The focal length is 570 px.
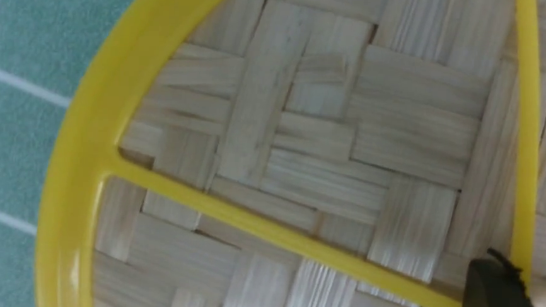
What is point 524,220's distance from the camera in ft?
0.449

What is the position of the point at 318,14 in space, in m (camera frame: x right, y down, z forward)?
(0.012, -0.036, 0.145)

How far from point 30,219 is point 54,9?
6.2cm

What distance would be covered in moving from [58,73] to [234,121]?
0.057m

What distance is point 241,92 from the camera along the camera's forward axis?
14.8 centimetres

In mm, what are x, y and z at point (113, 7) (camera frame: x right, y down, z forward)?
(-44, -41, 164)

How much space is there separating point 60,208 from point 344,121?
3.07 inches

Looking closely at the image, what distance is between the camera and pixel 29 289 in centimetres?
18.1

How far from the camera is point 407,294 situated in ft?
0.469

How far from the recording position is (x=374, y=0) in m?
0.144

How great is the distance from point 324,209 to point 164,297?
50mm

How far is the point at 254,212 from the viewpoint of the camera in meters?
0.149

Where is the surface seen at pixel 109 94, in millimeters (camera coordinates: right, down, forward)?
(-43, -15, 153)

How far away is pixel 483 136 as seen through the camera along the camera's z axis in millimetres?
139

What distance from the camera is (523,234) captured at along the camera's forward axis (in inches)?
5.38

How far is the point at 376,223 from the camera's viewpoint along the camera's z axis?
0.144 meters

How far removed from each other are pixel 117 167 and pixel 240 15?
0.052 m

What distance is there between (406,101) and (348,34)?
0.023 meters
